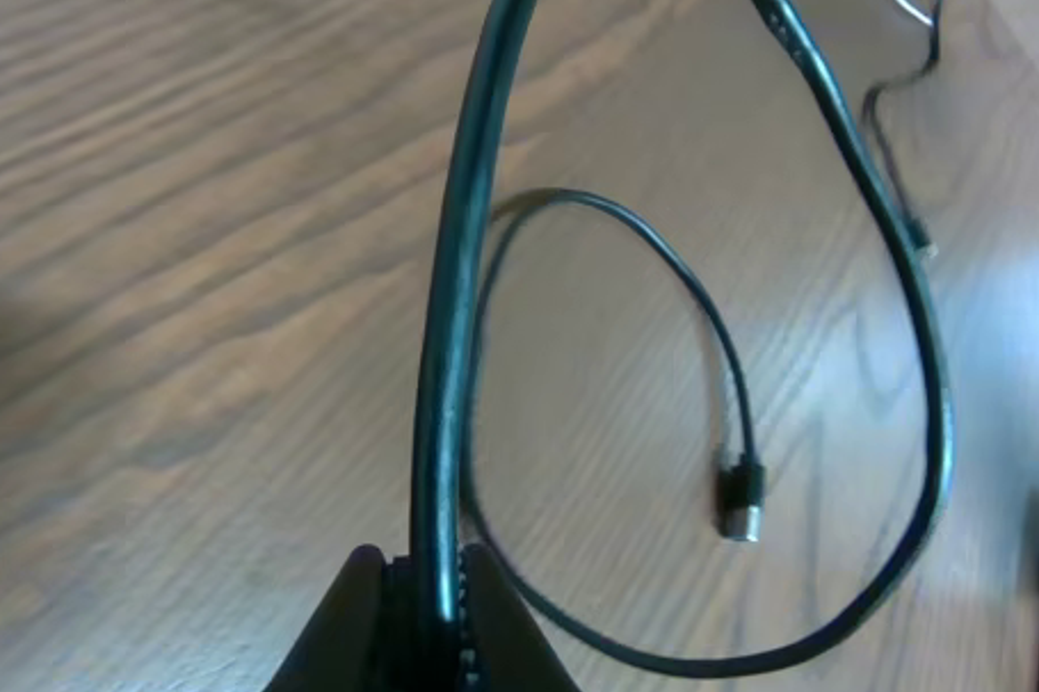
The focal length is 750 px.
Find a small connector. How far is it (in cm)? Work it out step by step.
Location: (745, 476)
Endpoints: (742, 457), (742, 540)
Apparent size = 540 - 457 = 83 px
Physical size ≈ 3.2 cm
Distance = focal length · physical size / apparent size = 750 · 3.2 / 83 = 28.9 cm
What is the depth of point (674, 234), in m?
0.332
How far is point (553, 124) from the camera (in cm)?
31.2
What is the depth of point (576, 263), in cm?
29.3
